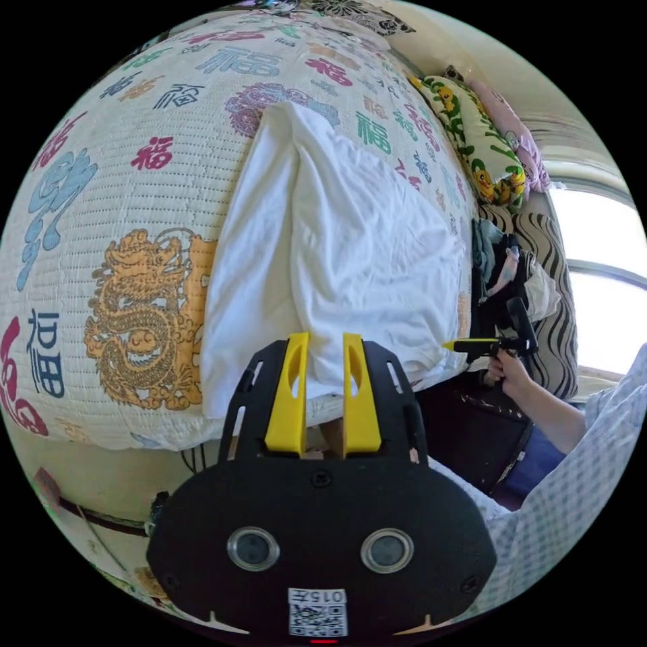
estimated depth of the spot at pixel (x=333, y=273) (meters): 0.213
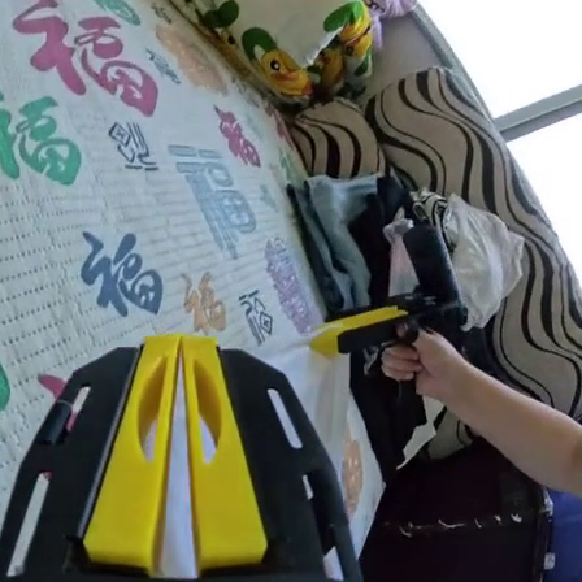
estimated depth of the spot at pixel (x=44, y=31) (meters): 0.304
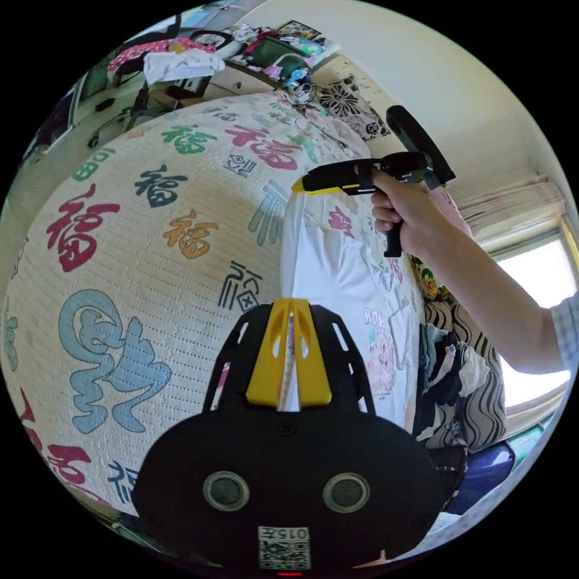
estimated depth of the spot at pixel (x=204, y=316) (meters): 0.195
